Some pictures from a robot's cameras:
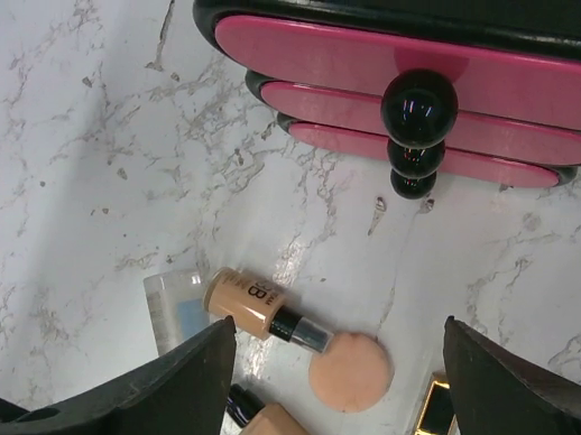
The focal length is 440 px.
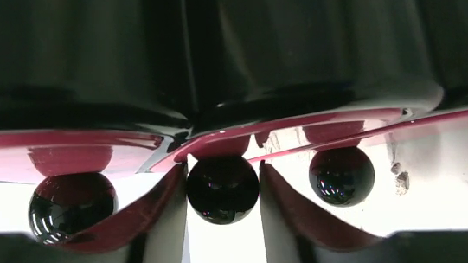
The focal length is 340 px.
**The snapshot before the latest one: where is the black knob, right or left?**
Right.

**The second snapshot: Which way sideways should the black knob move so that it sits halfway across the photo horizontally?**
Left.

